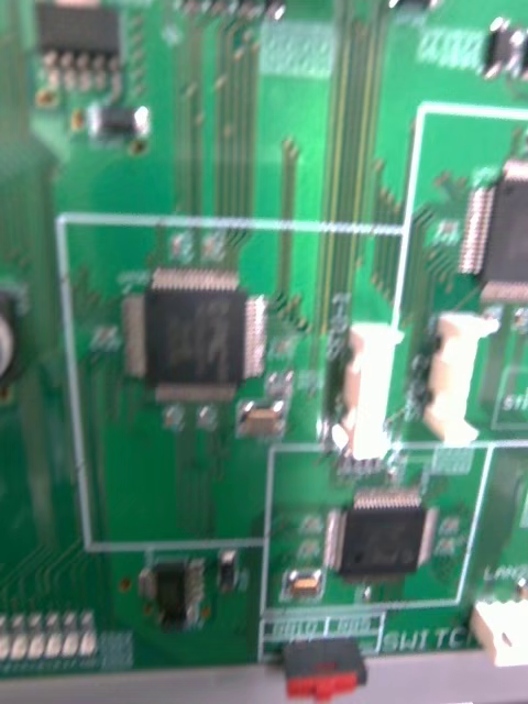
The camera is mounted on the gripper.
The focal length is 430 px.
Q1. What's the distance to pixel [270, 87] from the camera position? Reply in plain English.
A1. The camera's distance to pixel [270, 87] comes out to 1.5 inches.

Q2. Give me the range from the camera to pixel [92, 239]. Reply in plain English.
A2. The distance from the camera to pixel [92, 239] is 1.6 inches.

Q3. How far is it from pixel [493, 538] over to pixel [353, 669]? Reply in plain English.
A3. As the crow flies, pixel [493, 538] to pixel [353, 669] is 0.9 inches.

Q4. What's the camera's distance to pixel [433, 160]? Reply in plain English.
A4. The camera's distance to pixel [433, 160] comes out to 1.6 inches.

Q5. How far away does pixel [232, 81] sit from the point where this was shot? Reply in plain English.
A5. The image puts pixel [232, 81] at a depth of 1.5 inches.

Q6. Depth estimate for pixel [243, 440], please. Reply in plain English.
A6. The distance from the camera to pixel [243, 440] is 1.9 inches.

